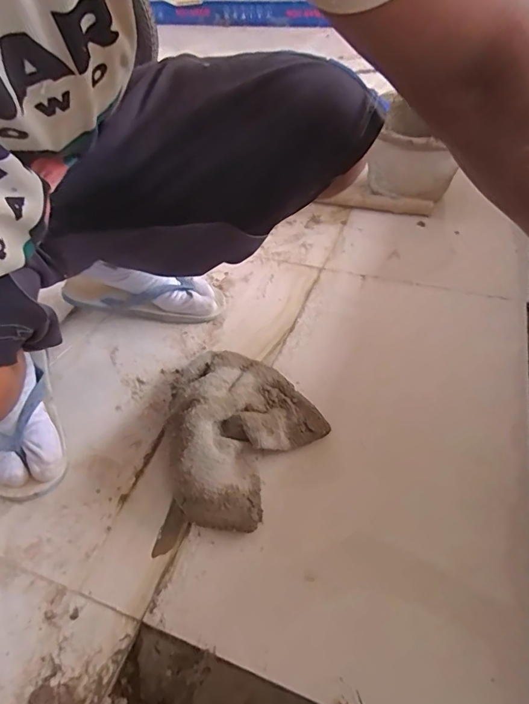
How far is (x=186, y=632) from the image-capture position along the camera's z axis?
392 mm

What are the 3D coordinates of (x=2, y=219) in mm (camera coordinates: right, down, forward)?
(-138, -70, 231)

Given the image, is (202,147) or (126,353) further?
(126,353)

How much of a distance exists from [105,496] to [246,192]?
14.24 inches

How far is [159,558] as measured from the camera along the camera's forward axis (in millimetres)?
440

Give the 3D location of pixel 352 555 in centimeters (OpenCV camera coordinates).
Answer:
(14.8, 34.4, 74.2)

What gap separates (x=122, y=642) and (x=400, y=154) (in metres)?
0.899

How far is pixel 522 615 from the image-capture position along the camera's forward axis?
571 millimetres

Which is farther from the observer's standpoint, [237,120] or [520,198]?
[237,120]

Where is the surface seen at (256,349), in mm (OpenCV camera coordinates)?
(-11, -3, 664)

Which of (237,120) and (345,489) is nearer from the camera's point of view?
(237,120)

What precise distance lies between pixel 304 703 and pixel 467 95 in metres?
0.449

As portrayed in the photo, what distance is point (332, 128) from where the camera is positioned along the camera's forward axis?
15.37 inches

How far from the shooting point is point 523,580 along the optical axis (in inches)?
23.42

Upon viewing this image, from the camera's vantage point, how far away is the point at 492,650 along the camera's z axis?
0.566 m

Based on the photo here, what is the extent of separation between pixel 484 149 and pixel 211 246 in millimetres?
288

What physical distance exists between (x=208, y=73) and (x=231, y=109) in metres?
0.040

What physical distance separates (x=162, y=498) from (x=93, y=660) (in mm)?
152

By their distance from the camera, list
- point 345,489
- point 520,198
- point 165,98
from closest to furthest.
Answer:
point 520,198, point 165,98, point 345,489

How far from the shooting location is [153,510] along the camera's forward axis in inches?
18.70

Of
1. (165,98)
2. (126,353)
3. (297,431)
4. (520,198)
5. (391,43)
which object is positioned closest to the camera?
(391,43)

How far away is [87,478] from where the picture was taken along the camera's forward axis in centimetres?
50.9

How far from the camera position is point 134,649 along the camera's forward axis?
1.298 ft
